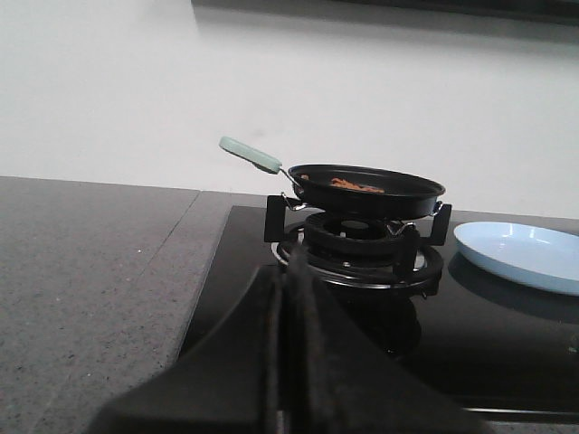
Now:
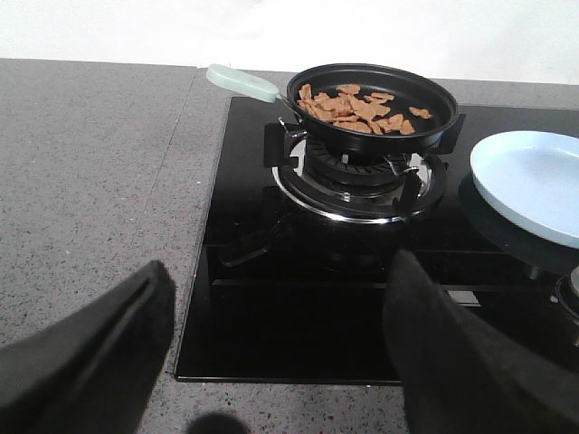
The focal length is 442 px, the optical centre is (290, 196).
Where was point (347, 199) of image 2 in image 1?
[347, 266]
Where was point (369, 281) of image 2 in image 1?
[376, 330]
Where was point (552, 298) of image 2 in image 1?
[570, 349]
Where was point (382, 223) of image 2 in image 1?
[384, 289]
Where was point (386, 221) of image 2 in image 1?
[388, 286]
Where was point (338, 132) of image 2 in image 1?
[338, 191]
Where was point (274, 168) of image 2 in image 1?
[274, 244]
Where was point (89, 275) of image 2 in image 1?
[77, 316]
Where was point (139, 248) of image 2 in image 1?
[133, 299]
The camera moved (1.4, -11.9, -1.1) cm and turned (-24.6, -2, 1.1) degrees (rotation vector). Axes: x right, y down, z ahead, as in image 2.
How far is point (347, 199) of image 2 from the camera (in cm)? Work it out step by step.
Match in image 1: (347, 266)
Lens distortion: small
Corrected for the turn = (347, 266) rotated by (24.6, 2, -1.1) degrees = (364, 71)
Parallax in y = 71 - 199 = -128 px
Pixels from centre = 71 - 196 = -125 px
Depth = (focal length · move down - pixels from centre · move ahead) / parallax = (442 · (-11.9) - (-125) · (-1.1)) / (-128) = (-5259.8 - 137.5) / (-128) = -5397.3 / (-128) = 42.2 cm
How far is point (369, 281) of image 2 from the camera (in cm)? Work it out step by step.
Match in image 1: (376, 330)
Lens distortion: small
Corrected for the turn = (376, 330) rotated by (24.6, 2, -1.1) degrees = (390, 134)
Parallax in y = 134 - 281 = -147 px
Pixels from centre = 134 - 196 = -62 px
Depth = (focal length · move down - pixels from centre · move ahead) / parallax = (442 · (-11.9) - (-62) · (-1.1)) / (-147) = (-5259.8 - 68.2) / (-147) = -5328 / (-147) = 36.2 cm
